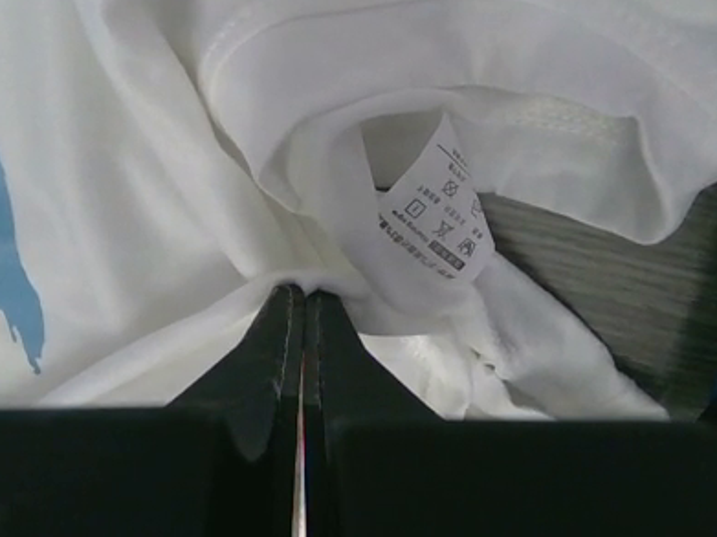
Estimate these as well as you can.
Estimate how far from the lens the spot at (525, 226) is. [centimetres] around 16 cm
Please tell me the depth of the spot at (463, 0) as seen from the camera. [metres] around 0.12 m
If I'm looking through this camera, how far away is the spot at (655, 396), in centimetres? around 18 cm
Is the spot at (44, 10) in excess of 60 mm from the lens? yes
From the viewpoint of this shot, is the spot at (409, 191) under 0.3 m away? yes
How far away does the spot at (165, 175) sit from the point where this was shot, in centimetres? around 16 cm
